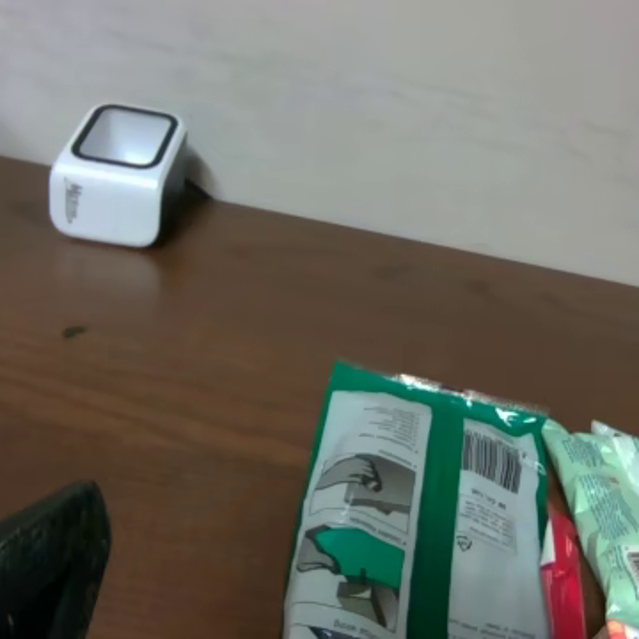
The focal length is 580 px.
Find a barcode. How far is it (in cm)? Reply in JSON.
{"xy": [492, 462], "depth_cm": 32.4}
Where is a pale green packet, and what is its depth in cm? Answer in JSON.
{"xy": [623, 473], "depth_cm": 33.3}
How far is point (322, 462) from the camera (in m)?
0.298
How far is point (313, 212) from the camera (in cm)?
61.9
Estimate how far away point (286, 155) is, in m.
0.590
